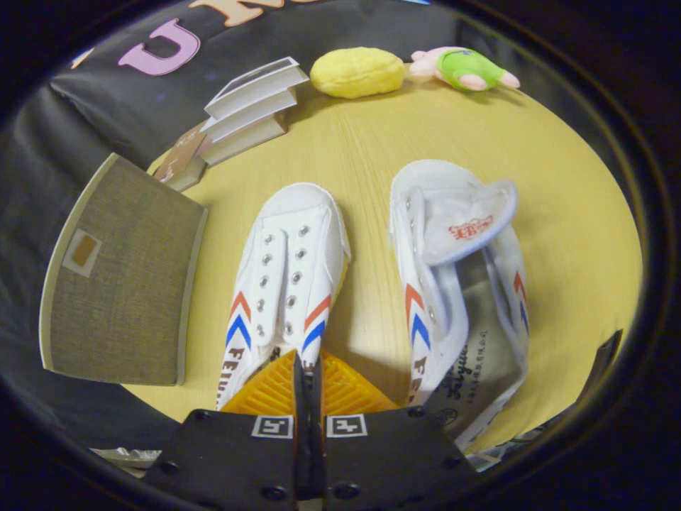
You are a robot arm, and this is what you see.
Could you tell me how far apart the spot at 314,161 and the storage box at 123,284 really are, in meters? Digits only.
0.273
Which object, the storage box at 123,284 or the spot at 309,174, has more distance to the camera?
spot at 309,174
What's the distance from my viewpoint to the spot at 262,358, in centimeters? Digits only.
12.8
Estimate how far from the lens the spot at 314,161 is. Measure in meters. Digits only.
0.269
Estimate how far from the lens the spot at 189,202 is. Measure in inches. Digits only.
10.3
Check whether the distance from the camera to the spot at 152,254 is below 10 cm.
no
